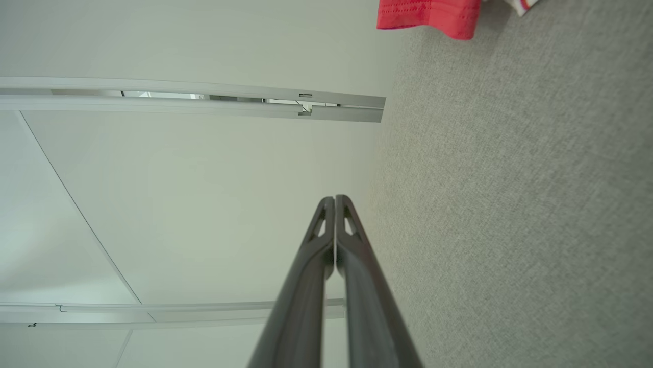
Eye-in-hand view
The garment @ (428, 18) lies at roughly 204mm from the camera.
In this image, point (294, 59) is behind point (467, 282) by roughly 446mm.
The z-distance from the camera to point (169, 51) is 600mm.
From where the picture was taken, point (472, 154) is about 184mm away.
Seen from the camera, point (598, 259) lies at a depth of 107mm.
